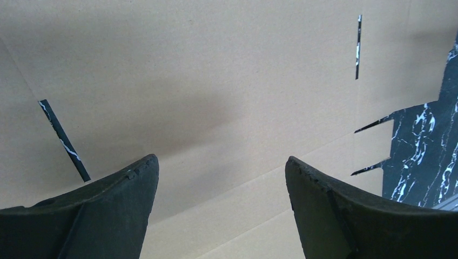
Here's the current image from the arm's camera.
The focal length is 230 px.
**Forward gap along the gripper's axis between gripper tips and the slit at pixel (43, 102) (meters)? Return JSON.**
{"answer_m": 0.016}

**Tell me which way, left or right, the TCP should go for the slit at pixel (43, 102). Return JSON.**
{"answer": "left"}

